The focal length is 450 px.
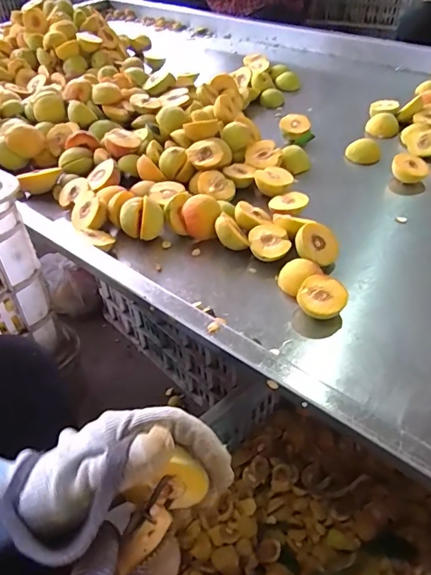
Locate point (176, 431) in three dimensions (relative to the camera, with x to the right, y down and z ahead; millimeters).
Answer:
(-27, 97, 300)

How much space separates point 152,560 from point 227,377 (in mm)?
500

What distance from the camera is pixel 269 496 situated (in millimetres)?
652

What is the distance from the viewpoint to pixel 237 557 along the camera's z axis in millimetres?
572

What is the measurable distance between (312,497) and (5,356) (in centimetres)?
46.3

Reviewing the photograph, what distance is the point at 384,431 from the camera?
38.2 cm

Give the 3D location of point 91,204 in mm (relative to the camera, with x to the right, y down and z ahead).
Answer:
(-187, -125, 667)

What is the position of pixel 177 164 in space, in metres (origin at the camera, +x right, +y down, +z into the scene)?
(-0.066, -0.210, 0.762)

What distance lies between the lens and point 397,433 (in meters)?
0.379

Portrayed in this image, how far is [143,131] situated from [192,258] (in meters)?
0.342

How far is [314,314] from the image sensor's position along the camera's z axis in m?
0.529

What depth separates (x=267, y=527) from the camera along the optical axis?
61.8 cm

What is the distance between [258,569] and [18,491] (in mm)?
414

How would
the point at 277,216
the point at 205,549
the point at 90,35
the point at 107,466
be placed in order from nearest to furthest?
1. the point at 107,466
2. the point at 205,549
3. the point at 277,216
4. the point at 90,35

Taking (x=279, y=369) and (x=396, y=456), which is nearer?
(x=396, y=456)

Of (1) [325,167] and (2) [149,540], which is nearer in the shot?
(2) [149,540]

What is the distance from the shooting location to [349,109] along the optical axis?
126.8 centimetres

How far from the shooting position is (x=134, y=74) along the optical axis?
97.8cm

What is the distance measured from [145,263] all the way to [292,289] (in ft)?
0.674

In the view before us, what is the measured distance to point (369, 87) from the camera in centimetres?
121.7

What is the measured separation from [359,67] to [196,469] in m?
1.245

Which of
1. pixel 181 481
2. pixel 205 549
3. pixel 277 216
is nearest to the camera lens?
pixel 181 481

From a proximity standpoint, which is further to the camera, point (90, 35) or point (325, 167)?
point (90, 35)
